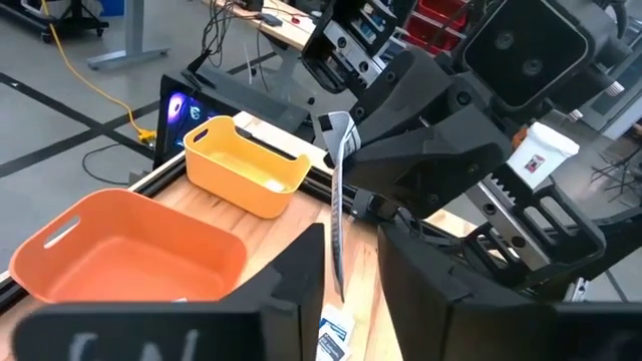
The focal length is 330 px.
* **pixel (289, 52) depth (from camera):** 2.2 m
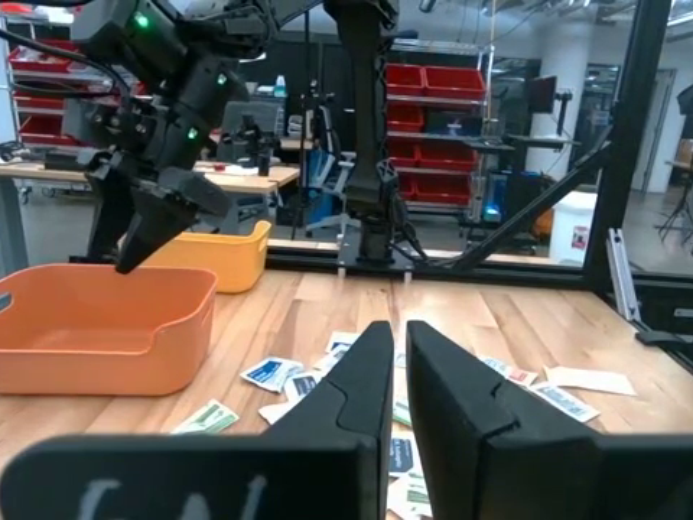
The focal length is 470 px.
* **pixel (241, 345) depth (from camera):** 0.5 m
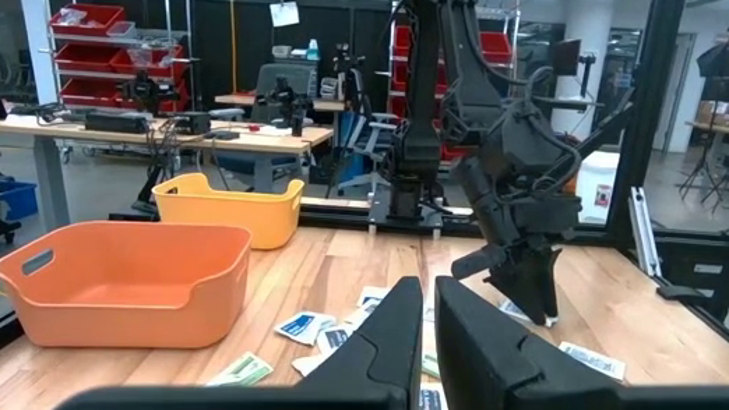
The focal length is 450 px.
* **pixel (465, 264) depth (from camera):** 0.5 m
